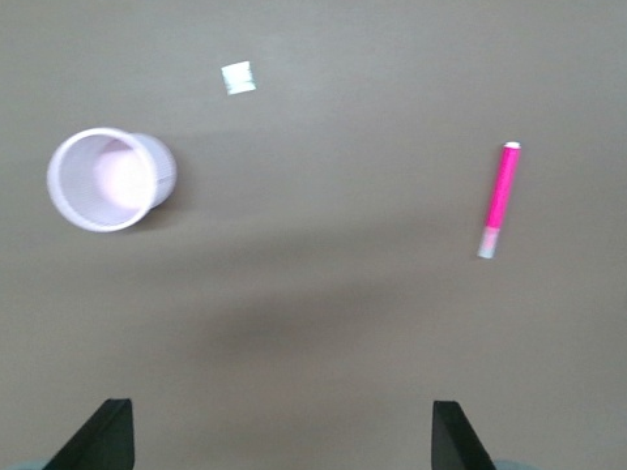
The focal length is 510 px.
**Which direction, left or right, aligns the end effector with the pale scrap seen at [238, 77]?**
Left.

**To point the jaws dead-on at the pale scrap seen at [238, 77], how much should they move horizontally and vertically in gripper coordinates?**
7.1 cm to the left and 17.8 cm up.

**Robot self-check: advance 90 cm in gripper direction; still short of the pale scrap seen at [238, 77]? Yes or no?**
No.

